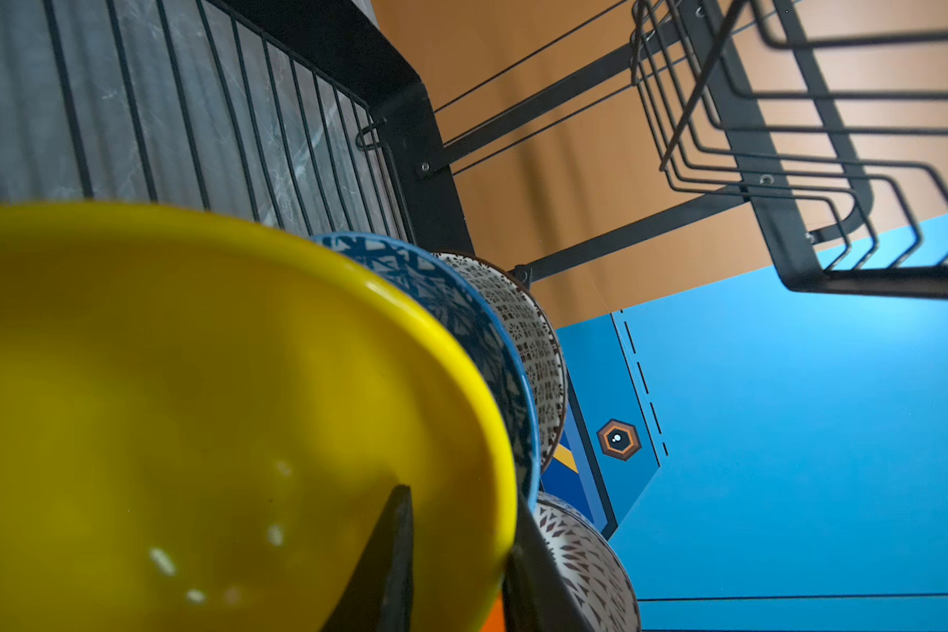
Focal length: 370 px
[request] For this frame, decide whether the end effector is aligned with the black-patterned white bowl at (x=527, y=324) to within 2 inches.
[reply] yes
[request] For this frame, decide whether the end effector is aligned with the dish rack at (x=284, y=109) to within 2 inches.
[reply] no
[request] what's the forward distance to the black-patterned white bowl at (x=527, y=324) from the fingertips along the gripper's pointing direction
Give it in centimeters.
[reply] roughly 7.1 centimeters
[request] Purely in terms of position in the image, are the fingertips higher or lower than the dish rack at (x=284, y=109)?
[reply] lower
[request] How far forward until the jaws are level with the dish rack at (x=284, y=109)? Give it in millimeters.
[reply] roughly 194 millimeters
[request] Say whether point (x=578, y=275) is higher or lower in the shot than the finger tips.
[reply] higher
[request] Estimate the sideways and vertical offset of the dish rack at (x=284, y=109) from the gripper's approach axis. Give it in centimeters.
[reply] left by 11.6 centimeters / up by 8.4 centimeters
